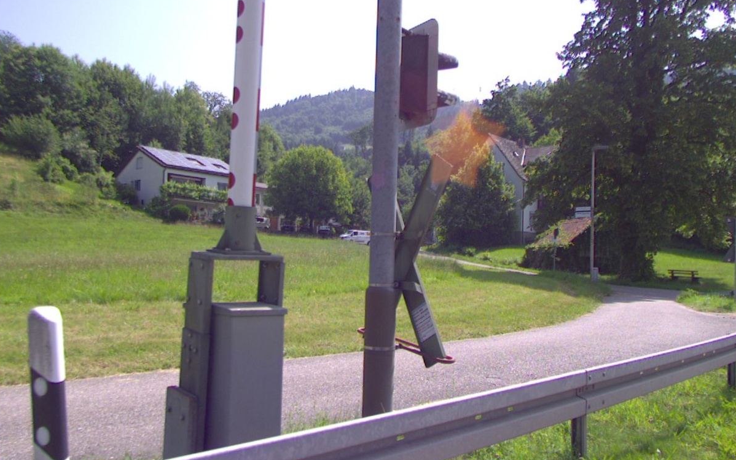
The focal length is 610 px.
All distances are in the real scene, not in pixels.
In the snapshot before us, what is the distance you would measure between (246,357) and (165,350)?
39.2 inches

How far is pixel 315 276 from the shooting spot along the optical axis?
1764 centimetres

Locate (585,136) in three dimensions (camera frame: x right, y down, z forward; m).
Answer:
(12.20, -5.01, 35.68)

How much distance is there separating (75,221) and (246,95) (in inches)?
2300

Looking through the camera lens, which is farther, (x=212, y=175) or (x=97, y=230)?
(x=212, y=175)

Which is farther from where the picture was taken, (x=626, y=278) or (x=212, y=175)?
(x=212, y=175)

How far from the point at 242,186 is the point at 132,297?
933 centimetres

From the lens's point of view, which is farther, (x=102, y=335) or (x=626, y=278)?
(x=626, y=278)

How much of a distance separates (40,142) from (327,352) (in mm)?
76896

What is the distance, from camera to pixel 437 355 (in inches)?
328

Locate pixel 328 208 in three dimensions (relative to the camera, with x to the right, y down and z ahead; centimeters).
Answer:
(-530, -274, 7994)

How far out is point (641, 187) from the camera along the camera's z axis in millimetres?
36054

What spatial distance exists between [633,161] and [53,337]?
1373 inches

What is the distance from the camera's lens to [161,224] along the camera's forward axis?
2409 inches

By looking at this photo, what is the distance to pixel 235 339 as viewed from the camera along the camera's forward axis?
8.36 meters

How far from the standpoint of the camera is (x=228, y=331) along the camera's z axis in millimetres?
8808

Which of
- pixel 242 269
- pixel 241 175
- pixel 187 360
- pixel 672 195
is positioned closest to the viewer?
pixel 241 175

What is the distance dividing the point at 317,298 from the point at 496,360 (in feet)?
20.3

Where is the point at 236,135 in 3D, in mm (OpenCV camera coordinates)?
(-649, -446, 2995)

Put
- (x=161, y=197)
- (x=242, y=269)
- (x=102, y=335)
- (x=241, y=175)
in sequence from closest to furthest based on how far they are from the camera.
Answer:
(x=241, y=175) → (x=102, y=335) → (x=242, y=269) → (x=161, y=197)

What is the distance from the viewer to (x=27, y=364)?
625 cm

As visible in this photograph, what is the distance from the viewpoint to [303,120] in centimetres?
315

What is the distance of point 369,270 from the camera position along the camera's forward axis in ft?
65.8
